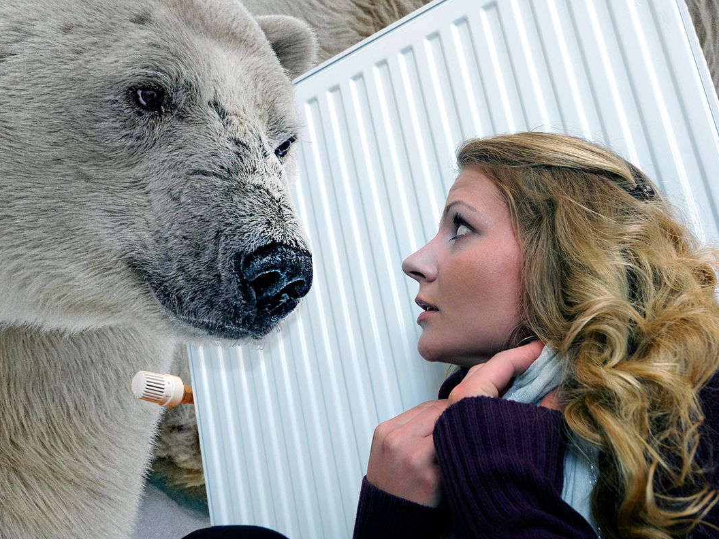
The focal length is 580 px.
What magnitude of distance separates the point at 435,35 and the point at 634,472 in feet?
2.18

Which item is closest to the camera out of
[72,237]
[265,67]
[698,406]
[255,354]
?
[698,406]

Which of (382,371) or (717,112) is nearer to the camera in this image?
(717,112)

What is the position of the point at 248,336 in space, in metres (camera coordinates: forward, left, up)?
(0.67, 0.13, -0.08)

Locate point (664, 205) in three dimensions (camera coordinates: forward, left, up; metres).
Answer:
(0.67, -0.36, 0.07)

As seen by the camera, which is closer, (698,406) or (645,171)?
(698,406)

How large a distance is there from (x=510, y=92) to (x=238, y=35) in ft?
1.24

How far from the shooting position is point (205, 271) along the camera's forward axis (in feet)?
2.04

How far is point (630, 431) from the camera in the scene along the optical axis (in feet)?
1.57

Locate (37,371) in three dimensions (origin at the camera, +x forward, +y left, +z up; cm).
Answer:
(70, 39, -12)

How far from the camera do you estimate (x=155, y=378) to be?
0.82 m

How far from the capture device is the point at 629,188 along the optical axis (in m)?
0.66

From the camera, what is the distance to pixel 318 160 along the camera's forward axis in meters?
0.96

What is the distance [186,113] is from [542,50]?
18.8 inches

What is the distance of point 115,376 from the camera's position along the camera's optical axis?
779mm

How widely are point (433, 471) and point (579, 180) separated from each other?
0.37m

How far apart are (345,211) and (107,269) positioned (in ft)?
1.29

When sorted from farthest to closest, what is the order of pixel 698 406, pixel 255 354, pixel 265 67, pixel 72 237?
pixel 255 354, pixel 265 67, pixel 72 237, pixel 698 406

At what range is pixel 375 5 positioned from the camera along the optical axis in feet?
3.45

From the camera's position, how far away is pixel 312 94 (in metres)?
0.97

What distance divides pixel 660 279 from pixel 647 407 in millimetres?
159

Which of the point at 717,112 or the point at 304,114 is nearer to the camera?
the point at 717,112

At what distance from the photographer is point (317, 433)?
2.89 ft
